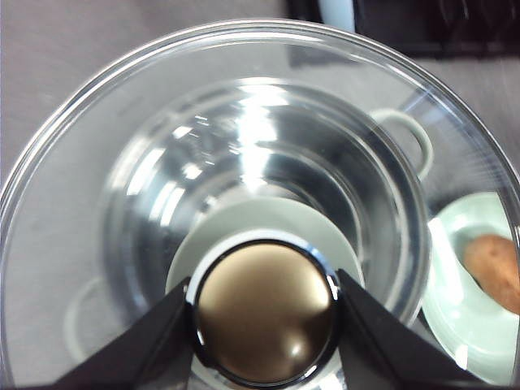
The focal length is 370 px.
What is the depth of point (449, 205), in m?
0.423
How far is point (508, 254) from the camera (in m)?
0.378
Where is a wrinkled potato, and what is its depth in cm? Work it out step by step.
Position in the image: (490, 255)
Edge pixels: (486, 235), (495, 300)
Span in the image = √((495 - 486)² + (300 - 235)²) = 66 px
Real span ≈ 6.9 cm
Depth = focal length · real span / span in the image = 370 · 6.9 / 66 = 38.7 cm
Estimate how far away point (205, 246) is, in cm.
12.9
